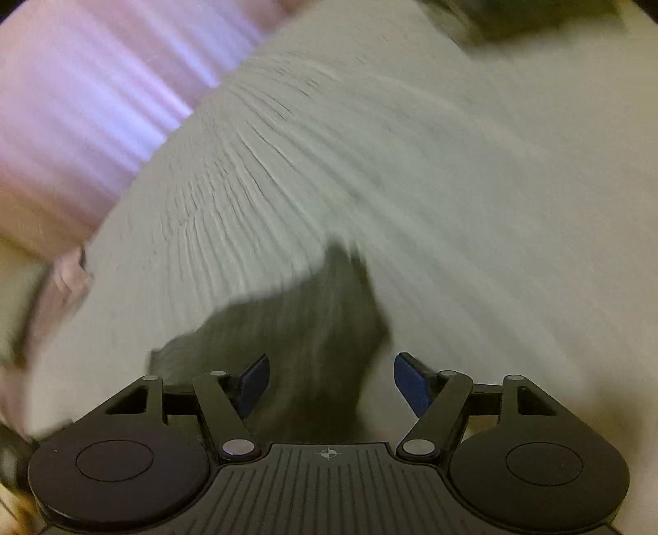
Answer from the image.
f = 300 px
[request] Distance of the spot at pixel (181, 220) from the lens?
[reply] 0.420 m
[request] Distance of the spot at pixel (318, 75) from the lens?
[reply] 0.370 m
[request] Distance of the spot at pixel (164, 278) from the lens?
[reply] 0.380 m
[request] Distance of the spot at pixel (371, 27) from the lens?
[reply] 0.363 m
[request] Distance of the spot at pixel (497, 83) from the lens?
[reply] 0.192 m
[request] Distance of the spot at pixel (399, 57) from the lens?
[reply] 0.286 m
[request] Distance, the spot at pixel (181, 220) to the spot at pixel (399, 57)?
[reply] 0.381 m
